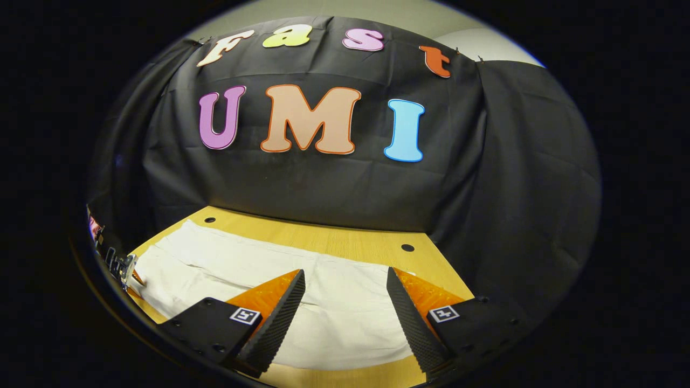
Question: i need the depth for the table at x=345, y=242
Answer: 62.9 cm

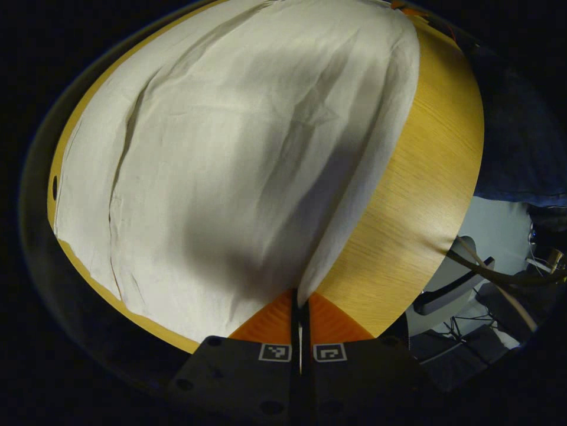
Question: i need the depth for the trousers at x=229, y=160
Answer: 11.3 cm

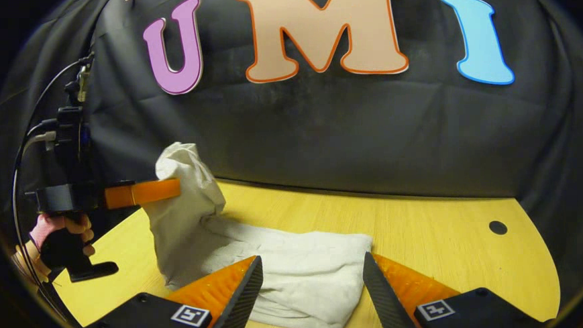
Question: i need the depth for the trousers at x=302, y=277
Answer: 30.5 cm

